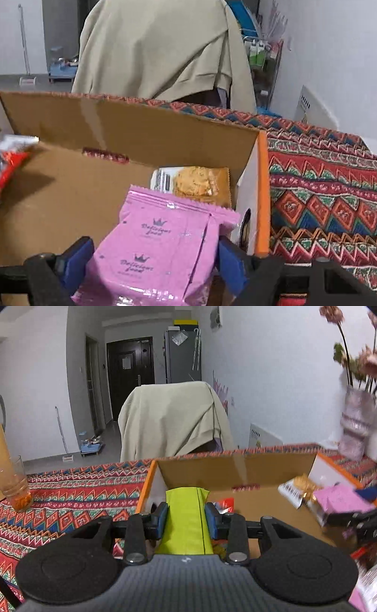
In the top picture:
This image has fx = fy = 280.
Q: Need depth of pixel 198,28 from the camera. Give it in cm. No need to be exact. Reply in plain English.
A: It's about 86 cm away.
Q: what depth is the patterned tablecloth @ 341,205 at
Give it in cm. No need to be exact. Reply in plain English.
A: I'd say 28 cm.
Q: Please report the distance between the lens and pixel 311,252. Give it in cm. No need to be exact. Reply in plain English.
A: About 22 cm from the camera.
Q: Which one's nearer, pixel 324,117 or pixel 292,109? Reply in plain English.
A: That would be pixel 324,117.
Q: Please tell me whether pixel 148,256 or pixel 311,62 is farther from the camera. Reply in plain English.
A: Pixel 311,62 is further.
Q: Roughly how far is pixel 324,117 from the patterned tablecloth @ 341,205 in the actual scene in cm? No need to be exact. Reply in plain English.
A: My estimate is 79 cm.
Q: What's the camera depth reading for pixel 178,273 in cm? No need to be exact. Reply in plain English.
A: Looks like 11 cm.
